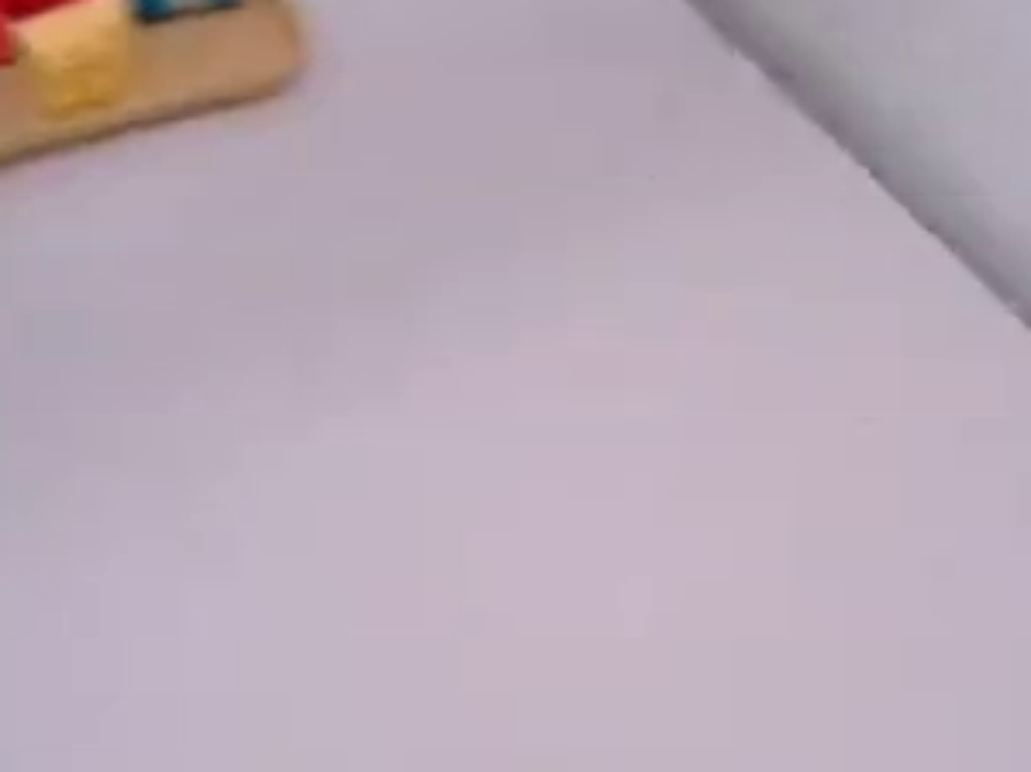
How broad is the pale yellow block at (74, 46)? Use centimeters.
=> 4.0 centimetres
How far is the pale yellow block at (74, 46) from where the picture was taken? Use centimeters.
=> 51.1 centimetres
